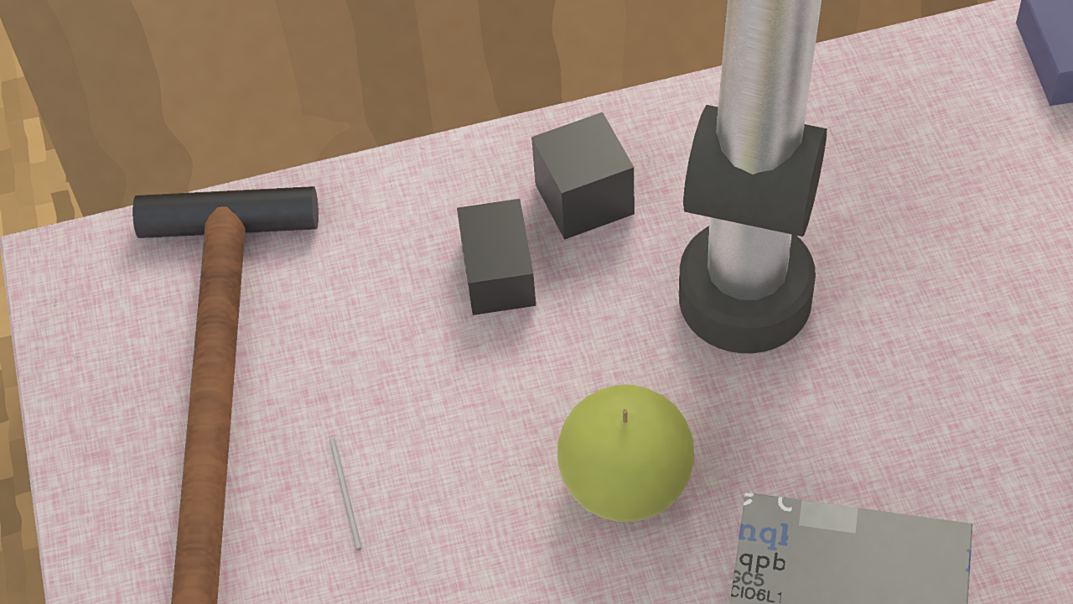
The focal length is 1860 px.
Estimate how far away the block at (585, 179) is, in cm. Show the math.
Physical size ≈ 6.5 cm
Edge pixels: (566, 125), (602, 225)
Apparent size = √((602 − 566)² + (225 − 125)²) = 106 px
Depth = focal length × physical size / apparent size = 1860 × 6.5 / 106 = 114.1 cm
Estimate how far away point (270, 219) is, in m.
1.14
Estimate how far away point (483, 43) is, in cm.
166.3
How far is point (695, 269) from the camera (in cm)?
108.2
